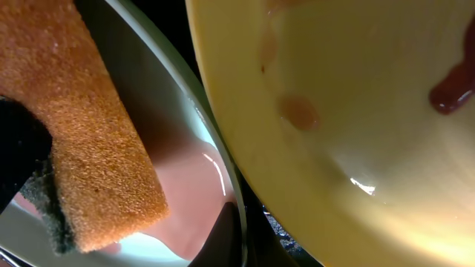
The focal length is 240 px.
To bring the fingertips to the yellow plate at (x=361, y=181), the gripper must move 4cm to the right, 3cm up and 1cm back.
